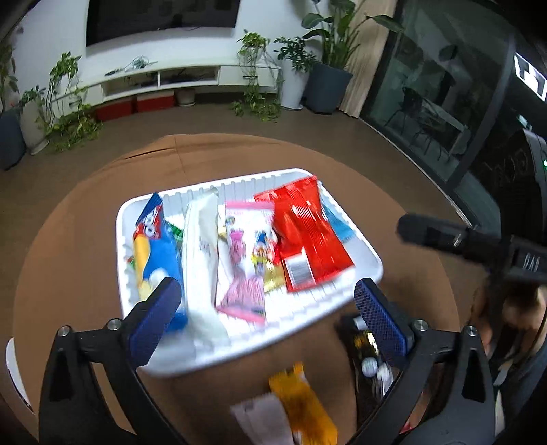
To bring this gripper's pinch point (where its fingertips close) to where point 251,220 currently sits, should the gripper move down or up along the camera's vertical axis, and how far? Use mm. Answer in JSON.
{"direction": "up", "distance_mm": 37}

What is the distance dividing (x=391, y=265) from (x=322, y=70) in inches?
85.14

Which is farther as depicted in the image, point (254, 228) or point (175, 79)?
point (175, 79)

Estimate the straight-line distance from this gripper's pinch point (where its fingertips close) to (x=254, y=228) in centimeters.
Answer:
7.8

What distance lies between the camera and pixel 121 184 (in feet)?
0.871

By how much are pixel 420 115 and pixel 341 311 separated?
8.536ft

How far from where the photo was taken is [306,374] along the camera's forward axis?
0.538 ft

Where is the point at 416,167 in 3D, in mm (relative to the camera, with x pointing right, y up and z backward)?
(1667, 611, -1854)

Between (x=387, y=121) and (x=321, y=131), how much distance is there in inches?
48.60

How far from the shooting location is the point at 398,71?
1674 mm

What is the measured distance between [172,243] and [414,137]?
2.690 meters

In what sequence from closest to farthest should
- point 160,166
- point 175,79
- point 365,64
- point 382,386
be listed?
point 382,386 → point 160,166 → point 175,79 → point 365,64

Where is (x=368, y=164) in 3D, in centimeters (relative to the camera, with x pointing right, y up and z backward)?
(81.3, 46.7, -150.4)

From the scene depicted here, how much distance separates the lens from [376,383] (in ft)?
0.465

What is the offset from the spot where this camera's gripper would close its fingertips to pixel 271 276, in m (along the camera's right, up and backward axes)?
(0.005, -0.020, -0.078)

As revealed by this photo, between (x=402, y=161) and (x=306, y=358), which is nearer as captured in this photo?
(x=306, y=358)

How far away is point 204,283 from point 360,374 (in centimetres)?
18.2

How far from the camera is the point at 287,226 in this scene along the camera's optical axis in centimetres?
22.0

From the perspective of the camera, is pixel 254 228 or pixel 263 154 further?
pixel 263 154

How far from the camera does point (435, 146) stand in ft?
5.458

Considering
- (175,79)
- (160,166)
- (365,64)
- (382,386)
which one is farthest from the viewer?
(365,64)

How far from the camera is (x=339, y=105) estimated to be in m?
2.292

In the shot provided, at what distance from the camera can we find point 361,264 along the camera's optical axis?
0.806ft

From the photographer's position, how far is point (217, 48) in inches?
50.26

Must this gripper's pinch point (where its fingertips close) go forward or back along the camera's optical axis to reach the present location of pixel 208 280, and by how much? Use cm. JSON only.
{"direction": "forward", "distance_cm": 4.7}

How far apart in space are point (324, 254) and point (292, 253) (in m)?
0.034

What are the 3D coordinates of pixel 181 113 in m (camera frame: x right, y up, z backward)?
(-0.688, 0.875, -1.424)
